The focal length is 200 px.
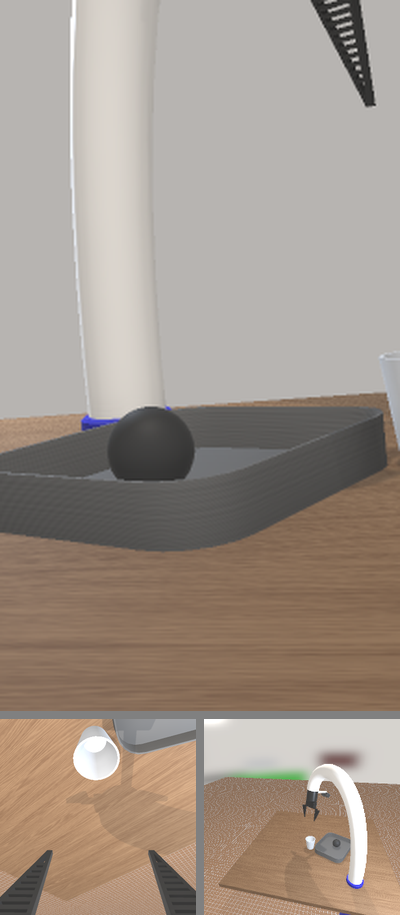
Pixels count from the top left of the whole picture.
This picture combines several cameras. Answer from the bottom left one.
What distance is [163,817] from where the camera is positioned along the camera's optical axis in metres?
0.48

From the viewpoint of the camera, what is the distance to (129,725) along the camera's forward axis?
33.6 centimetres

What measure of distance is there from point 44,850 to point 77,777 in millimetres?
241

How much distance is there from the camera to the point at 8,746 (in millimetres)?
350

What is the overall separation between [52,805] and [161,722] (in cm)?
26.5

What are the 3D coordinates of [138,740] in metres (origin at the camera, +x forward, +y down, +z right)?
(0.353, -0.133, 0.071)

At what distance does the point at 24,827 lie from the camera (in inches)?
18.88

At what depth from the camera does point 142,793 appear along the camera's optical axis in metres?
0.43

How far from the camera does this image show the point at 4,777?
1.274 feet

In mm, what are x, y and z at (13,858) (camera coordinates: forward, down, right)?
(553, 114, -234)

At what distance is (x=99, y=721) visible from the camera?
1.087ft

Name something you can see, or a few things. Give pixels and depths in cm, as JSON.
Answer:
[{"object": "cup", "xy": [96, 754], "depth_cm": 35.7}]

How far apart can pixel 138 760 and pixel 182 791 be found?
0.13m

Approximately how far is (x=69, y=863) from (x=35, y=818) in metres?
0.19

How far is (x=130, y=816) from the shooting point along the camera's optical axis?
47.5cm
